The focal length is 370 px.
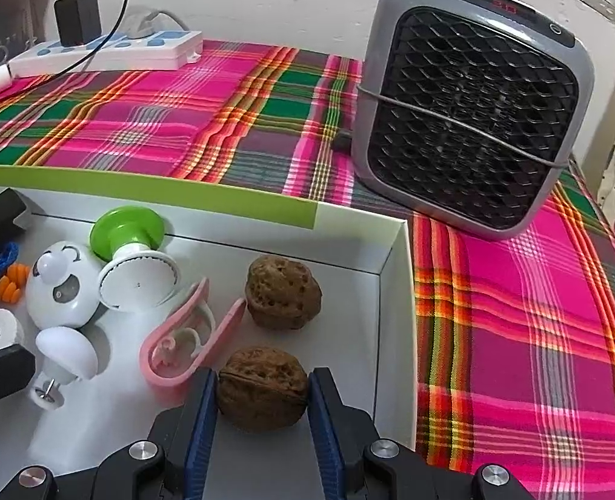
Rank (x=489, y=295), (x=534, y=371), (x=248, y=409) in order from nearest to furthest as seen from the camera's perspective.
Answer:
(x=248, y=409)
(x=534, y=371)
(x=489, y=295)

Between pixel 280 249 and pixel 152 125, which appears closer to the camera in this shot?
pixel 280 249

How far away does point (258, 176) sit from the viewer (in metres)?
0.21

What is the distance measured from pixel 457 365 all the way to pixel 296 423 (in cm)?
7.5

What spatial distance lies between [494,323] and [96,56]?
42.8 cm

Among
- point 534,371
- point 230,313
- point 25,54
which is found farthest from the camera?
point 25,54

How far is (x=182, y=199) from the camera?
0.503 ft

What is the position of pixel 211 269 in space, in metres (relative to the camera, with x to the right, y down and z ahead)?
(-0.043, 0.008, 0.162)

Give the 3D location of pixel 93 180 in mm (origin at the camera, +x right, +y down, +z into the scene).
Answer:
(-97, -35, 150)

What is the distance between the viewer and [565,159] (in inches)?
6.06

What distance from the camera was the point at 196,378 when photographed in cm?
10.4

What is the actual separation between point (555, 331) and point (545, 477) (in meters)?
0.08

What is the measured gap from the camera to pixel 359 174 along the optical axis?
211 millimetres

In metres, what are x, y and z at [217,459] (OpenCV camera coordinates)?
(-0.029, 0.070, 0.109)

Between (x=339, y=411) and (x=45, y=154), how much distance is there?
0.25 m

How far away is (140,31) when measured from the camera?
0.34 m

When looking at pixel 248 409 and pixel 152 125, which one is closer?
pixel 248 409

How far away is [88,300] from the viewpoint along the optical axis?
12.3 cm

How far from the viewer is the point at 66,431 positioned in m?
0.10

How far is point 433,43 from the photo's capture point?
14.5cm

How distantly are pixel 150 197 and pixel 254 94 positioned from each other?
0.599ft

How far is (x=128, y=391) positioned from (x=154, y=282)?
0.04 metres

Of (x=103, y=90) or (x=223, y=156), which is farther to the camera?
(x=103, y=90)
